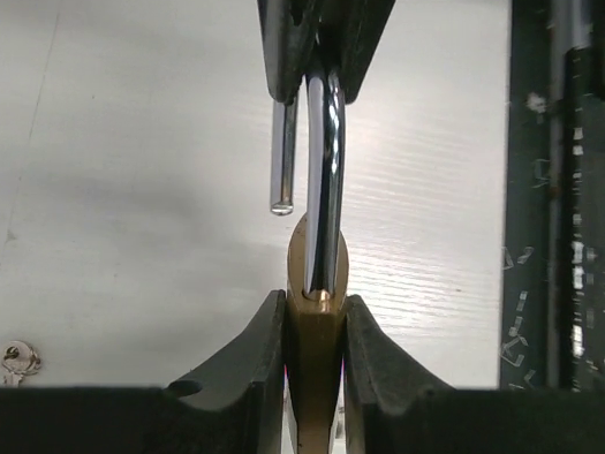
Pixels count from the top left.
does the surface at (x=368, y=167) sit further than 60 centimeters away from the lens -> no
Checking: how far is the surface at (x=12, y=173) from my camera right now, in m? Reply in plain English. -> From the viewpoint of this photo, the surface at (x=12, y=173) is 0.207 meters away.
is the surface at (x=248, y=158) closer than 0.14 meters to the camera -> no
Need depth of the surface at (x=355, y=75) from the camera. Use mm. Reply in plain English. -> The z-distance from the camera to the surface at (x=355, y=75) is 97 millimeters.
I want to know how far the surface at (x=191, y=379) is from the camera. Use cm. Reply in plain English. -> The surface at (x=191, y=379) appears at a camera distance of 7.9 centimeters.
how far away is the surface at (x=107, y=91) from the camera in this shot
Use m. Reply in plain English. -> Along the camera's viewing axis, the surface at (x=107, y=91) is 0.220 meters out.
